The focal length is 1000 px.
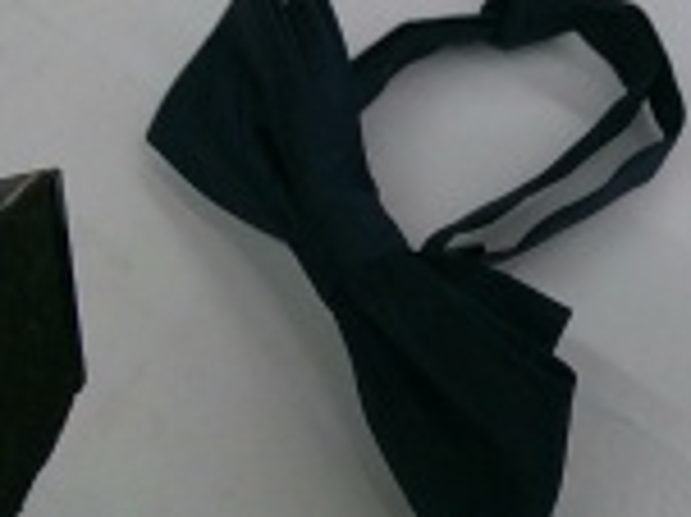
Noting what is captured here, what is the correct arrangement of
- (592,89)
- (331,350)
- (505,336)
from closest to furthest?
(505,336), (331,350), (592,89)

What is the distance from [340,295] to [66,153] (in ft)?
0.286

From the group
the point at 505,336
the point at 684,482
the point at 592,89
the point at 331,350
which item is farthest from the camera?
the point at 592,89

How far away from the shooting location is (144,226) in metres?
0.215

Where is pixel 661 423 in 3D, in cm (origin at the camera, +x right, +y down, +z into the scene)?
(5.7, 3.0, 18.1)

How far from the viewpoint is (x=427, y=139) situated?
217 mm

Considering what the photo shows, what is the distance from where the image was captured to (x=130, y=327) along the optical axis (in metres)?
0.204

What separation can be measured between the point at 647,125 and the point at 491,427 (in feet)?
0.295

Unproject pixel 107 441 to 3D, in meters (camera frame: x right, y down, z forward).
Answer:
(-0.045, 0.034, 0.193)

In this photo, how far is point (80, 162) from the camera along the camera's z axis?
0.740 feet

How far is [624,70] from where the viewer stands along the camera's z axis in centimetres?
21.4

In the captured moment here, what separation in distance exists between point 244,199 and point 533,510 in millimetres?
84

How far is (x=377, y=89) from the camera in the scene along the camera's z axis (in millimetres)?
222

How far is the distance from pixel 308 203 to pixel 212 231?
0.036m

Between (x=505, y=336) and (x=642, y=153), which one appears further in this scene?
(x=642, y=153)

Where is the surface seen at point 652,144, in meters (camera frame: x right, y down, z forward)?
(0.063, -0.024, 0.201)

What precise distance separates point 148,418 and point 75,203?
0.179 ft

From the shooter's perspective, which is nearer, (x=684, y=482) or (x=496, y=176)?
(x=684, y=482)

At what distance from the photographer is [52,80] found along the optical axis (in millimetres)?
239

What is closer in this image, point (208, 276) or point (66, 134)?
point (208, 276)

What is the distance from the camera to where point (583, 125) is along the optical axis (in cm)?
21.3

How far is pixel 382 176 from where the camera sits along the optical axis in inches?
8.42

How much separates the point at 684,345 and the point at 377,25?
0.103m
